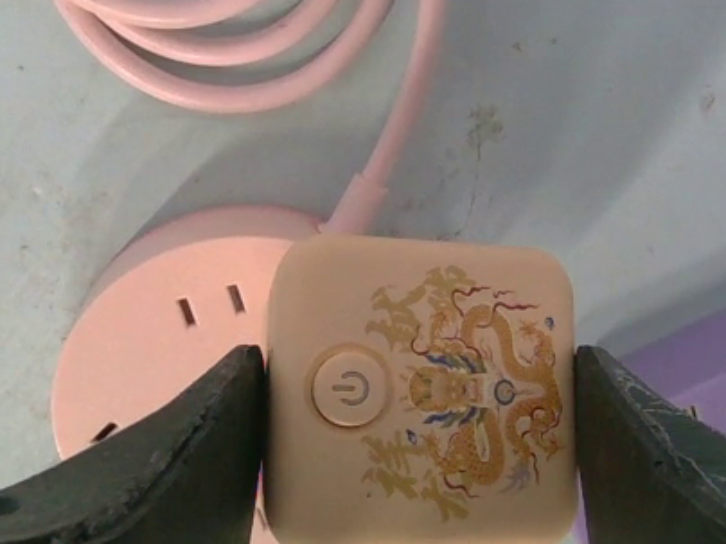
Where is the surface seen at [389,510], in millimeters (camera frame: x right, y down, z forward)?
(5, 40, 129)

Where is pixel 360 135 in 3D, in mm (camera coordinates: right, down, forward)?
(0, -38, 218)

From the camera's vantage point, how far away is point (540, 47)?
0.708 ft

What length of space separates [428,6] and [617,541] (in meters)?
0.135

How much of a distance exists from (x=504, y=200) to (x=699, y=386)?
0.082 m

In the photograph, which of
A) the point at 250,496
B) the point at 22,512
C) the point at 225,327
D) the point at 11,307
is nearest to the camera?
the point at 22,512

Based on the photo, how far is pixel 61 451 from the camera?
206 mm

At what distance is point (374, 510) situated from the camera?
0.424 feet

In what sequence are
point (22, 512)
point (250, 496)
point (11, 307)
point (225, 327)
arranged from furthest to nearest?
point (11, 307) > point (225, 327) > point (250, 496) > point (22, 512)

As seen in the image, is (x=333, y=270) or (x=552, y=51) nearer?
(x=333, y=270)

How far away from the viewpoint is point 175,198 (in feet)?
0.717

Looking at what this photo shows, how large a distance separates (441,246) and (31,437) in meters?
0.158

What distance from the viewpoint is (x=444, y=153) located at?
0.223m

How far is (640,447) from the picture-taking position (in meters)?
0.099

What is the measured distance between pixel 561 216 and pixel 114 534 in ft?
0.600

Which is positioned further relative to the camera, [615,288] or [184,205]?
[615,288]

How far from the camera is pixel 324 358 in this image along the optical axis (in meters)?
0.131

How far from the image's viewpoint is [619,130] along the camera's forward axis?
0.226 meters

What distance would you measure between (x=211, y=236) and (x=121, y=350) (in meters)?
0.037

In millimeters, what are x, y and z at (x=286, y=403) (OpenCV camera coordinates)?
(-12, 22, 130)

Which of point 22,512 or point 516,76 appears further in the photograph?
point 516,76

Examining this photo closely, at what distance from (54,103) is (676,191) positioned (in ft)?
0.594

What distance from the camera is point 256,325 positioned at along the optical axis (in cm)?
20.2
